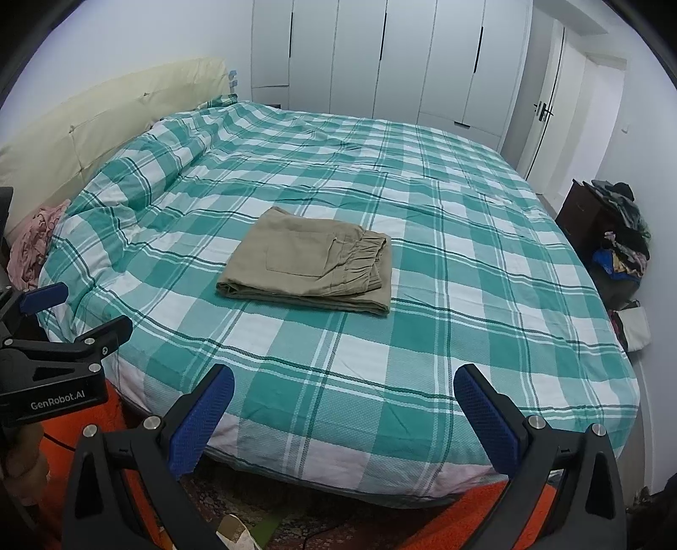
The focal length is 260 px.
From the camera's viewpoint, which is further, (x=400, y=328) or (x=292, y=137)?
(x=292, y=137)

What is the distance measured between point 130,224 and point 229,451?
656 millimetres

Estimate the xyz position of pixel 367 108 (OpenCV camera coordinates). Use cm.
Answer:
(21.0, -154.5, 180.9)

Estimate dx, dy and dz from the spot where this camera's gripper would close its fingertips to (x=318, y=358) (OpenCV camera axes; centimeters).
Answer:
(-3.5, 5.8, 22.5)

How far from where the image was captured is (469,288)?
1.571ft

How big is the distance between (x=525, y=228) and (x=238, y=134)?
1.238 meters

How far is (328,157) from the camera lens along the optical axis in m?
0.875

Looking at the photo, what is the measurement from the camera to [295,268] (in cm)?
45.7

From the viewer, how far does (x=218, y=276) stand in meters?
0.464

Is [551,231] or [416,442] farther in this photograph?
[551,231]

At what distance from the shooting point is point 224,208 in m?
0.613

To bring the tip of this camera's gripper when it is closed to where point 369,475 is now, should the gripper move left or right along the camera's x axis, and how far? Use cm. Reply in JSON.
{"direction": "right", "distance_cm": 3.2}

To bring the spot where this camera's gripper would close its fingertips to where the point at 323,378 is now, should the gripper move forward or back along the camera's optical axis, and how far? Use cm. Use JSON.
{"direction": "forward", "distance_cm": 19.7}

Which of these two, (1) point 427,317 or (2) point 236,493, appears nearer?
(1) point 427,317

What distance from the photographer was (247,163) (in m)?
0.810

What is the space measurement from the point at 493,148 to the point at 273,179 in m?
2.078

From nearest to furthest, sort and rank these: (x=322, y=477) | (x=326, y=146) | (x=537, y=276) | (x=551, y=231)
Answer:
(x=322, y=477) < (x=537, y=276) < (x=551, y=231) < (x=326, y=146)

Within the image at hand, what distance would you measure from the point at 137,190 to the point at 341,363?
2.426ft

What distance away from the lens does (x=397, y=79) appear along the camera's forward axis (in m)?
1.561

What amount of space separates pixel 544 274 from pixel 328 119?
134.2 centimetres

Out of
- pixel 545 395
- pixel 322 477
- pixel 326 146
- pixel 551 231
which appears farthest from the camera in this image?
pixel 326 146

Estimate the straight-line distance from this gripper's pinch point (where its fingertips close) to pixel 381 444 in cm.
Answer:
20.9

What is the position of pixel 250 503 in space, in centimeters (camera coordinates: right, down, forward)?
(-26.4, 61.2, 52.4)

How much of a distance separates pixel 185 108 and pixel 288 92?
119.9 cm

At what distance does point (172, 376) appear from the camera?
0.298m

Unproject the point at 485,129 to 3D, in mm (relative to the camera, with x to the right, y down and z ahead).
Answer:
(1223, -1381, 1675)

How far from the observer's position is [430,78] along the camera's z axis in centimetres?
148.9
